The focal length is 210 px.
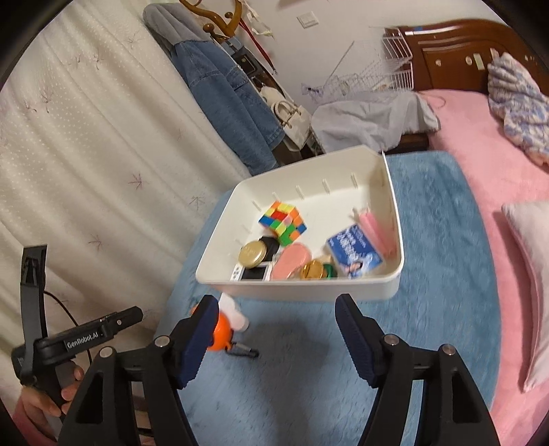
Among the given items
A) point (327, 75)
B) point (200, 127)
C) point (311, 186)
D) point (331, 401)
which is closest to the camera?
point (331, 401)

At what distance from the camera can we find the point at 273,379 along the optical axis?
0.808 ft

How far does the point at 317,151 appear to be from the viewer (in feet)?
2.80

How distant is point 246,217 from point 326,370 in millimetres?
340

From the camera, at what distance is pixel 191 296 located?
44.0 cm

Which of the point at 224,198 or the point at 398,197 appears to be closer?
the point at 398,197

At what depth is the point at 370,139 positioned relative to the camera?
69.8 centimetres

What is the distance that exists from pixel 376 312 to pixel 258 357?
7.02 inches

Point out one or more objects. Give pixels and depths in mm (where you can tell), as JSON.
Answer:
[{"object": "gold tin", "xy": [252, 255], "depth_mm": 363}, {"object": "pillow", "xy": [532, 274]}, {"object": "bin", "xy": [309, 292], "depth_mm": 249}, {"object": "blue box", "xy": [353, 252], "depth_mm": 266}, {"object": "colour cube", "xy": [282, 222], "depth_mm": 349}, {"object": "tape measure", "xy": [221, 335], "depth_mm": 294}]

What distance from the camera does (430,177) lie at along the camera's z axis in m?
0.30

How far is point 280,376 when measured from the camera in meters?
0.25

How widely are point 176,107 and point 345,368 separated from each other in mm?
701

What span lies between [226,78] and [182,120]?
27.5 cm

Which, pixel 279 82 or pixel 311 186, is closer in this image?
pixel 311 186

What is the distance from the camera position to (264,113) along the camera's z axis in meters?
0.70

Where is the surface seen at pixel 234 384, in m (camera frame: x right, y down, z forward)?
(-0.066, 0.218, 0.266)

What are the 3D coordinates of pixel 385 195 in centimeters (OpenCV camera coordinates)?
(18.7, -8.0, 32.9)

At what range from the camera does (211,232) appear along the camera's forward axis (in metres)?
0.56
